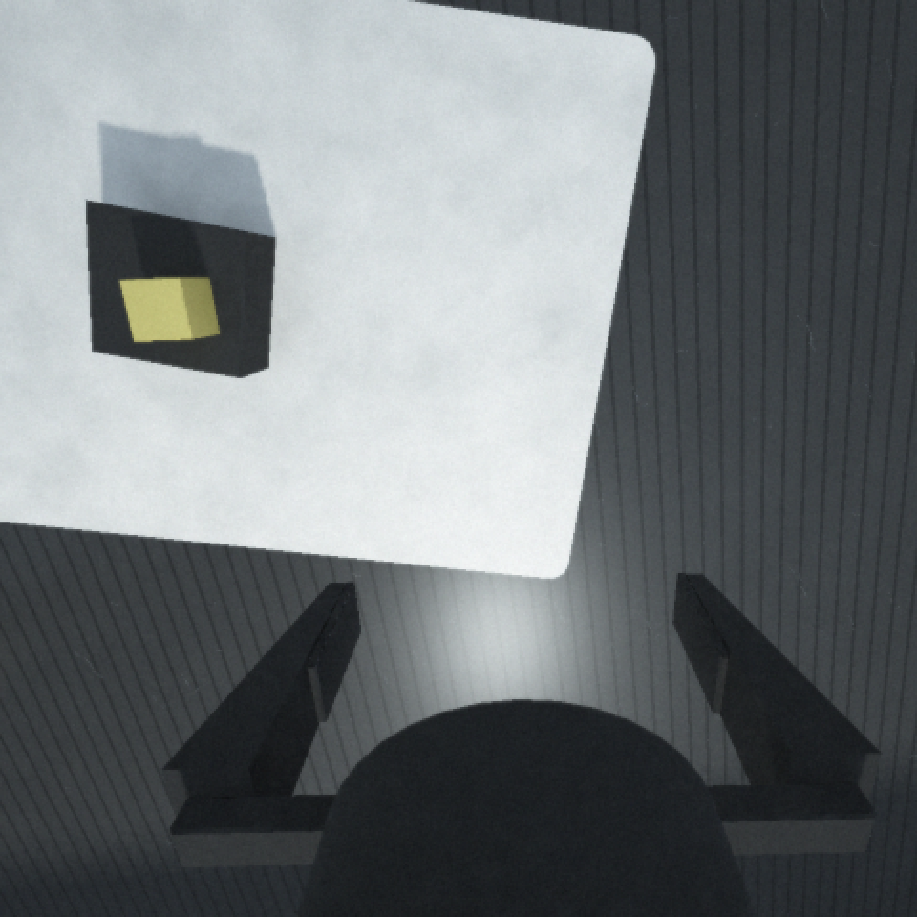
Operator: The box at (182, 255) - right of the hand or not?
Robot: No
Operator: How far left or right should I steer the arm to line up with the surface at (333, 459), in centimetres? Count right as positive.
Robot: -11.6
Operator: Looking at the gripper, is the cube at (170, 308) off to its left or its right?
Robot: left
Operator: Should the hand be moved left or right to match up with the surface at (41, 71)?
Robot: left
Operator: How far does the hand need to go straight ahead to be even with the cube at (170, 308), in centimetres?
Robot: 15.6
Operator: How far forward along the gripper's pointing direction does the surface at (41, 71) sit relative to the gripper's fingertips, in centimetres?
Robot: 22.9
